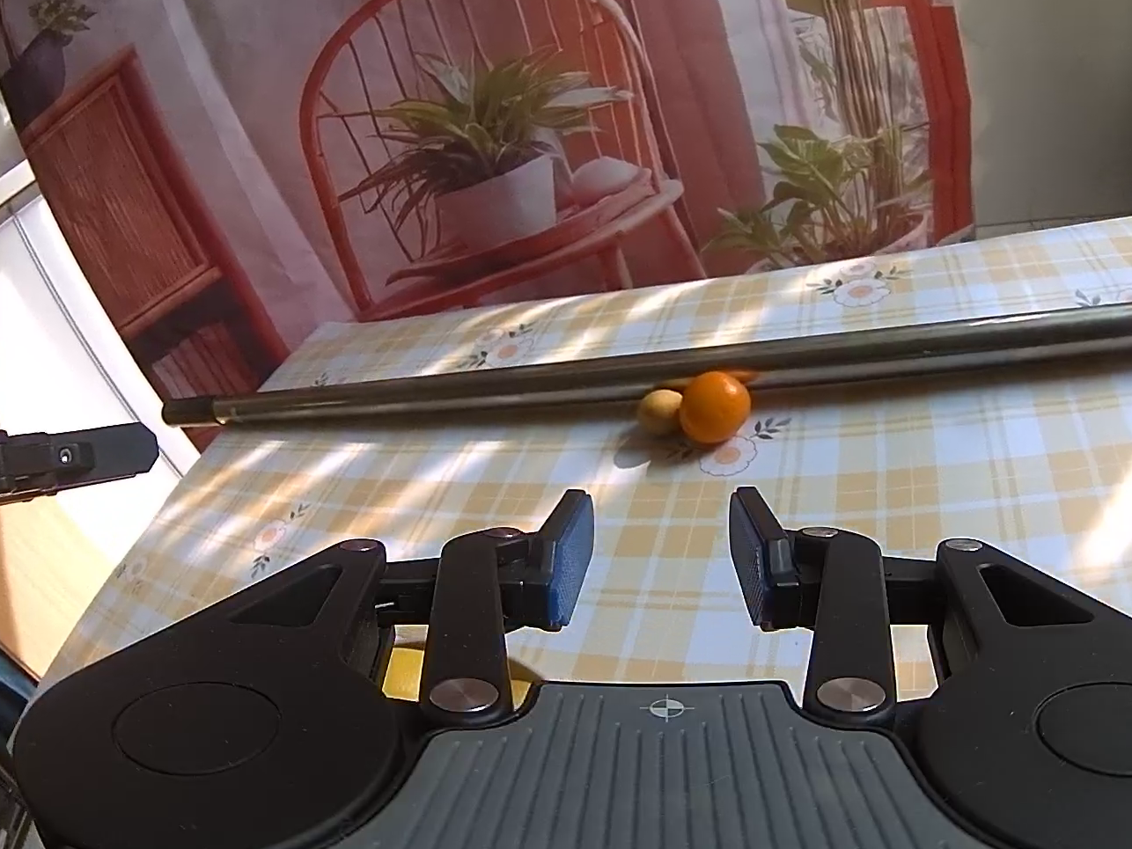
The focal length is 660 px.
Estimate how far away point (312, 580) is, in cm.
7.8
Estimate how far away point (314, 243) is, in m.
0.66
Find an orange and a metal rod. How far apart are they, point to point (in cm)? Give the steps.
Orange: at (716, 406), depth ≈ 33.4 cm
Metal rod: at (1019, 339), depth ≈ 30.5 cm
Difference in the image plane ≈ 16.2 cm
Depth difference = 33.4 - 30.5 = 2.9 cm
Straight-line distance = √(difference in the image plane² + depth difference²) = √(16.2² + 2.9²) = 16.5 cm
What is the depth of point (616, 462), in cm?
35.7
